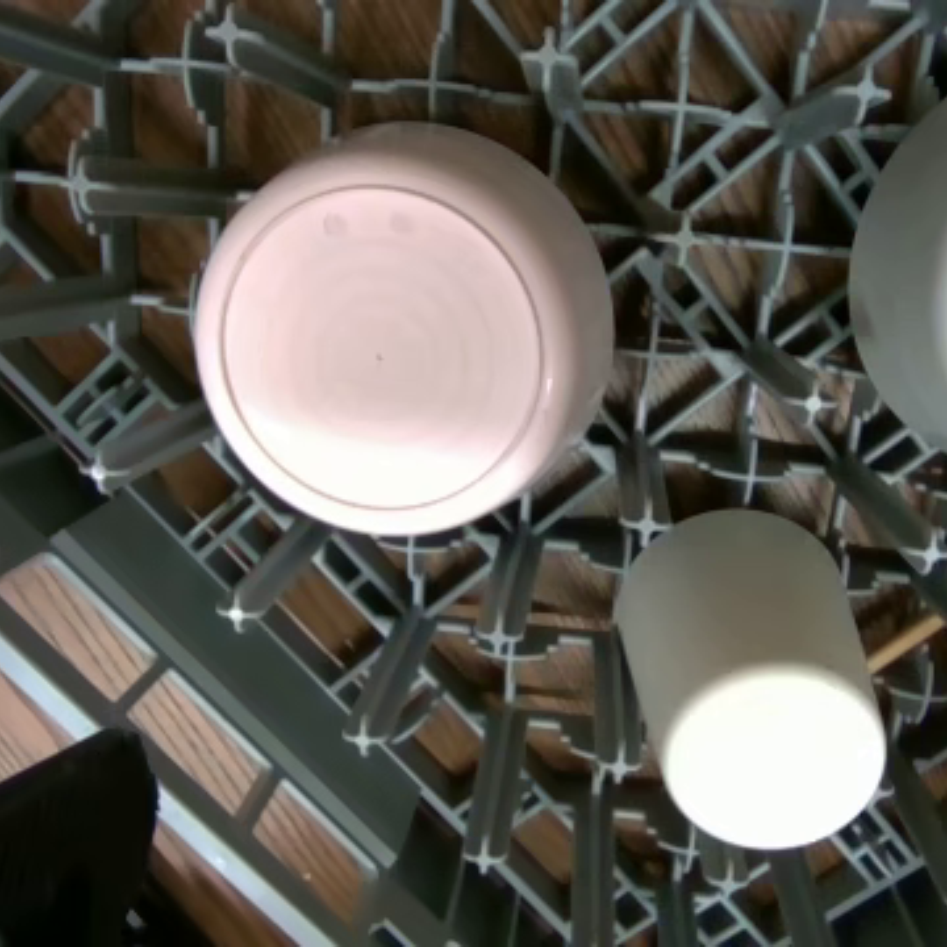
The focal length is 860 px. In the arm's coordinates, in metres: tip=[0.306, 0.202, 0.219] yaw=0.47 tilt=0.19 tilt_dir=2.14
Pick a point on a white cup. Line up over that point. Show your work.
White cup: at (740, 640)
Going straight down, the gripper lands at: (573, 461)
Gap right in the image ~ 0.043 m
Gap up in the image ~ -0.040 m
Image right, in the arm's axes = (cos(yaw), sin(yaw)) = (cos(0.47), sin(0.47)) = (0.892, 0.453)
Image up, in the arm's axes = (-sin(yaw), cos(yaw)) = (-0.453, 0.892)
Move = gap right * image right + gap up * image up = 0.043 * (0.892, 0.453) + (-0.040) * (-0.453, 0.892) = (0.056, -0.016) m
New position = tip + move = (0.306, 0.202) + (0.056, -0.016) = (0.362, 0.186) m
Distance to move = sqrt(0.056**2 + (-0.016)**2) = 0.058 m
Lined up to begin with (within 0.02 m)? 0.058 >= 0.02, so no
